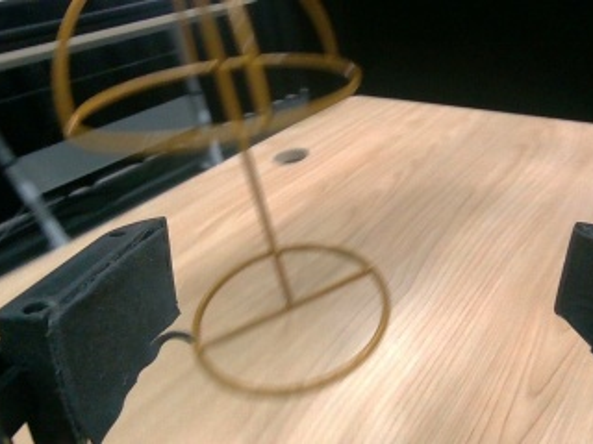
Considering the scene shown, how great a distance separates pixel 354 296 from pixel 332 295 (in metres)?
0.019

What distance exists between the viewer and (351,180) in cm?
49.0

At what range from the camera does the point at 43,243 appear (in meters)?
1.772

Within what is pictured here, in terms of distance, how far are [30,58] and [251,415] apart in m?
1.045

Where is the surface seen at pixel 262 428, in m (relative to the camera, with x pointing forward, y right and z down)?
(0.251, -0.021, 0.128)

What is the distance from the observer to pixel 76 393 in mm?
63

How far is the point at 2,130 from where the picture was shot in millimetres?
1580

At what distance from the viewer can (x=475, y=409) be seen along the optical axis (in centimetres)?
23.0

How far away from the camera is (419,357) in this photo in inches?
10.52

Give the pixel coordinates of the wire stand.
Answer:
(293, 320)

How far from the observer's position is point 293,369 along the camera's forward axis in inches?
11.04

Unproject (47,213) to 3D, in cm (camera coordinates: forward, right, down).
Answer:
(158.9, -93.6, -3.1)

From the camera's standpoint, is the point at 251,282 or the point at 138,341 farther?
the point at 251,282

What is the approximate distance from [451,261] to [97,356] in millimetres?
318

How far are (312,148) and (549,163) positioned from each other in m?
0.310

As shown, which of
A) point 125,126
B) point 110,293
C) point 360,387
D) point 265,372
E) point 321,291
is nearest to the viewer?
point 110,293

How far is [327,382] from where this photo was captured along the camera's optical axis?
26.6 centimetres

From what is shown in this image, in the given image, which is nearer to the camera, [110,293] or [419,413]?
[110,293]
